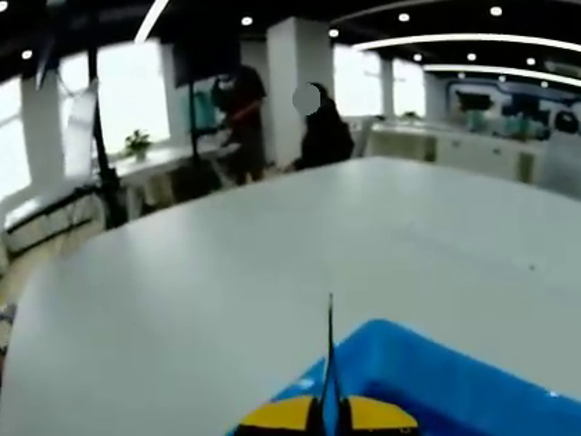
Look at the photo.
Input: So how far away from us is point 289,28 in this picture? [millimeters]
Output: Seen from the camera, point 289,28 lies at a depth of 3540 mm.
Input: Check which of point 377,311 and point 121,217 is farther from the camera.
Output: Between point 121,217 and point 377,311, the one that lies farther from the camera is point 121,217.
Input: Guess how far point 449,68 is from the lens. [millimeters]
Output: Point 449,68 has a depth from the camera of 4724 mm.
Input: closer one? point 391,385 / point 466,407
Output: Of point 391,385 and point 466,407, the camera is closer to point 466,407.
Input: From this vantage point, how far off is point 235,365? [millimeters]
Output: As far as I can tell, point 235,365 is 212 mm from the camera.
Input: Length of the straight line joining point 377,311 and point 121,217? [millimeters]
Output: The 3D distance between point 377,311 and point 121,217 comes to 765 mm.
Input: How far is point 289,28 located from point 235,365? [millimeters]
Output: The straight-line distance between point 289,28 and point 235,365 is 4350 mm.
